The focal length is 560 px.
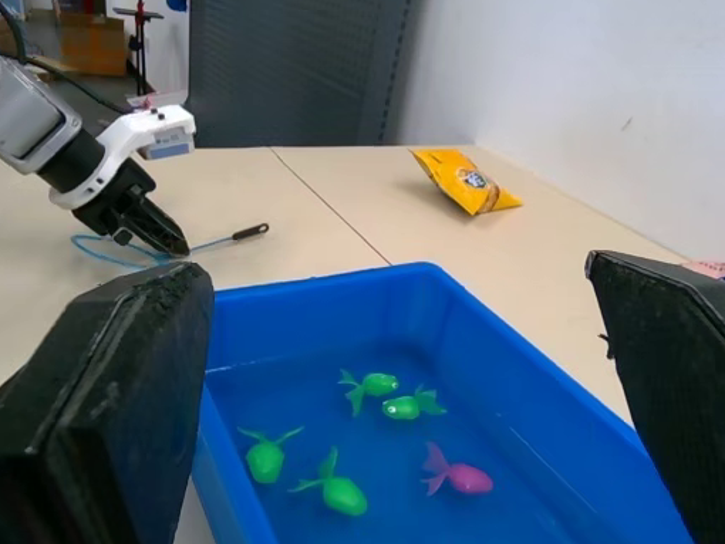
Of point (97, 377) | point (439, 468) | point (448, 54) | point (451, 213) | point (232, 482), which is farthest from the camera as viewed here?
point (448, 54)

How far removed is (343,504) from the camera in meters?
0.281

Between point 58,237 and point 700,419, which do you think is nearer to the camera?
point 700,419

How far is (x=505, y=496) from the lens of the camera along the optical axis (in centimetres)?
30.8

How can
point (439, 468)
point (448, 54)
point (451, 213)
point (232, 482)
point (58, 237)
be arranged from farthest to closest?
point (448, 54), point (451, 213), point (58, 237), point (439, 468), point (232, 482)

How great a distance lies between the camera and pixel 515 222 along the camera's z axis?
0.708 m

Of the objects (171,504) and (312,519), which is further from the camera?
(312,519)

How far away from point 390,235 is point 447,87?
0.476m

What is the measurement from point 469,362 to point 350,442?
0.097m

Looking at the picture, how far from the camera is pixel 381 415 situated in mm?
347

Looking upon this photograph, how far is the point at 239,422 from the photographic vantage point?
1.045 ft

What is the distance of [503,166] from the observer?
89.2 centimetres

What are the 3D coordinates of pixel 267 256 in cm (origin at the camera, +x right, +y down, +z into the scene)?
(-8.7, -1.5, 52.0)

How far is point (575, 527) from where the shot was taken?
29.7 centimetres

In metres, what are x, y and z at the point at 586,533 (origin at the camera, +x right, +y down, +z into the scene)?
(0.119, 0.139, 0.295)

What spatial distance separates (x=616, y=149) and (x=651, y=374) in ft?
2.563

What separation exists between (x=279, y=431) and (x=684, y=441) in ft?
0.901

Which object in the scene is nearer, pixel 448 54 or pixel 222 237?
pixel 222 237

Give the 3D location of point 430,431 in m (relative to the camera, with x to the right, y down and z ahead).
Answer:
(0.042, 0.097, 0.343)

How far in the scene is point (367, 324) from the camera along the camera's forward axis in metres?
0.372

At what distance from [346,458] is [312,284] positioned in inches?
4.05

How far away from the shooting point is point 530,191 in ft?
2.679

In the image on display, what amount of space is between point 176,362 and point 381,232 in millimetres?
538
